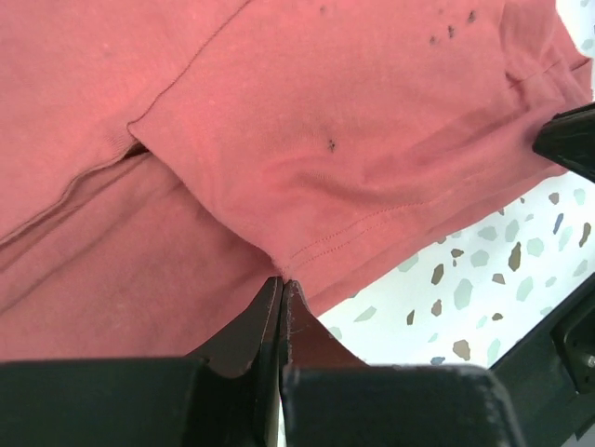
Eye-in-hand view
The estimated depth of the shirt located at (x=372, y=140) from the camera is 0.187m.
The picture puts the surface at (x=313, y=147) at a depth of 0.175m.
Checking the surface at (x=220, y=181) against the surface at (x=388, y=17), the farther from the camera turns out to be the surface at (x=388, y=17).
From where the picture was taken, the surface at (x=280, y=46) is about 0.162m away.
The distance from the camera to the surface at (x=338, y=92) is 0.177m.
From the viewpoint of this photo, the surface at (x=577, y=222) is 0.271m away.
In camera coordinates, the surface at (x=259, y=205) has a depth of 0.164m.
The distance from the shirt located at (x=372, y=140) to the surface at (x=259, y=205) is 0.069m.
